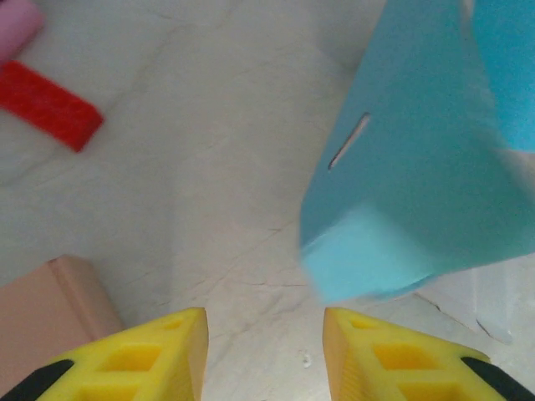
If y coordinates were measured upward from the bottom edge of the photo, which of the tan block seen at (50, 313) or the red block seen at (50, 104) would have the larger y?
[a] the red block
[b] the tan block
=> [a]
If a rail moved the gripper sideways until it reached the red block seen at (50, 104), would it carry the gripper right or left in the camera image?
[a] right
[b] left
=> [b]
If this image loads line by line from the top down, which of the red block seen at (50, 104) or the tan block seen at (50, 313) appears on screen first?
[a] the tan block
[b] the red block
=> [b]
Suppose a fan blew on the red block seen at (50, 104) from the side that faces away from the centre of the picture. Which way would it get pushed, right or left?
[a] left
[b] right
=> [b]
